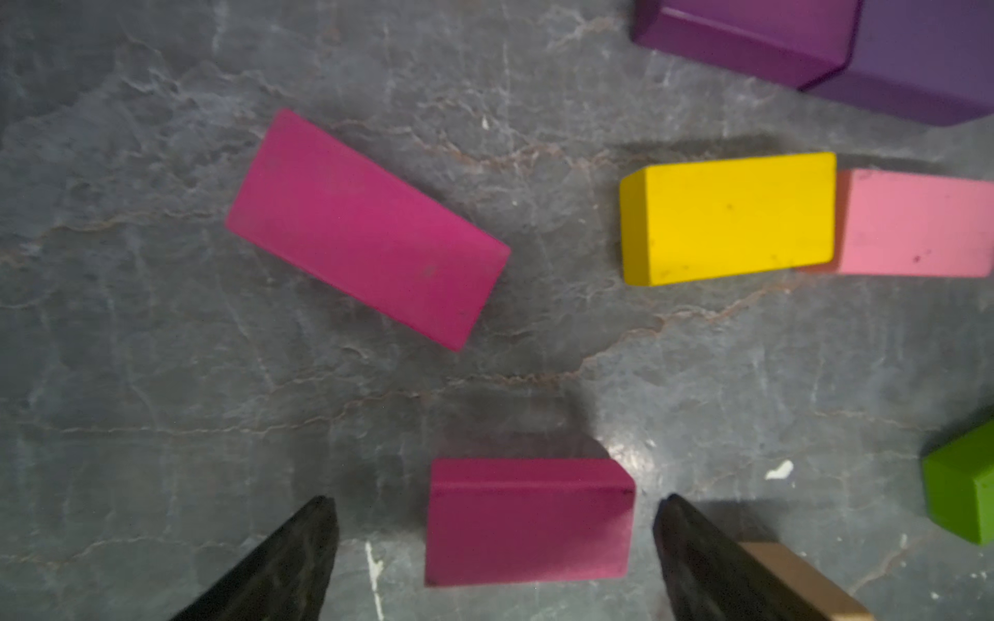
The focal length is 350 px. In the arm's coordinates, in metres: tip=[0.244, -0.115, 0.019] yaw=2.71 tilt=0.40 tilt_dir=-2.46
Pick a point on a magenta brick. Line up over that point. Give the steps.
Magenta brick: pixel (529, 522)
Spot straight below the gripper: (493, 510)
Offset right in the picture ≈ 0.010 m
Offset up in the picture ≈ -0.004 m
Picture right, in the arm's axes = (cos(yaw), sin(yaw)) = (cos(2.71), sin(2.71)) = (-0.908, 0.418)
Picture up, in the arm's axes = (-sin(yaw), cos(yaw)) = (-0.418, -0.908)
Move = offset right · picture right + offset up · picture up = 0.010 · (-0.908, 0.418) + (-0.004) · (-0.418, -0.908) = (-0.007, 0.008) m
Goal = tip + move = (0.244, -0.115) + (-0.007, 0.008) = (0.237, -0.107) m
Length of the move = √((-0.007)² + 0.008²) = 0.011 m
Lined up already (within 0.02 m)? 0.011 < 0.02, so yes
